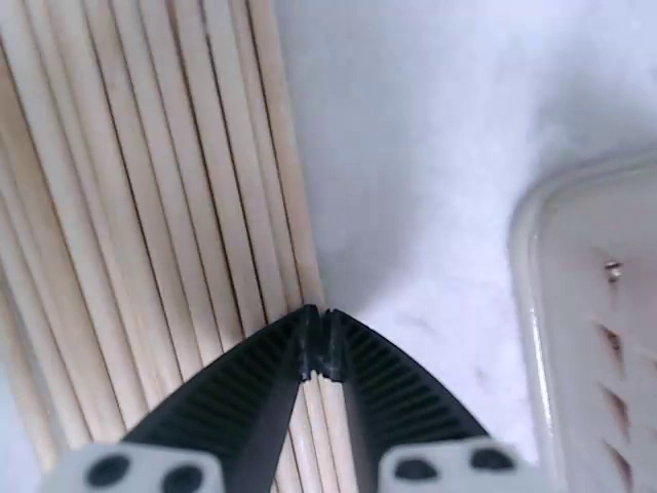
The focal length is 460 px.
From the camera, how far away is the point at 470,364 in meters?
0.14

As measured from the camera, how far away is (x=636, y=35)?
0.12 meters

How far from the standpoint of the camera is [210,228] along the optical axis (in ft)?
0.39

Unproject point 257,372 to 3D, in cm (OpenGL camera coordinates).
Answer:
(-1.8, -2.8, -10.2)

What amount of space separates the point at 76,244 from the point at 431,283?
0.310 ft

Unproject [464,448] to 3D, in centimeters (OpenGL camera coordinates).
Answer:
(2.2, -3.5, -8.0)

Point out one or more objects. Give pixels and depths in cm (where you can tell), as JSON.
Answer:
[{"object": "basket", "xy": [585, 308]}, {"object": "chopsticks", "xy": [154, 205], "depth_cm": 11.6}]

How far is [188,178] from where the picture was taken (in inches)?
4.54

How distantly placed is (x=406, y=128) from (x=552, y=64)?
39 mm

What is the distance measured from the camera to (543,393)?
14.7 cm

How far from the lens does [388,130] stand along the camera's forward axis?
0.381 ft

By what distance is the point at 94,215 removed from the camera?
115 mm

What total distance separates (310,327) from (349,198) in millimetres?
35

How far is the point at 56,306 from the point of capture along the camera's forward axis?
0.394 ft

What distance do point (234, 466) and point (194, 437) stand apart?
10 millimetres

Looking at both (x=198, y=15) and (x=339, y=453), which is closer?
(x=198, y=15)
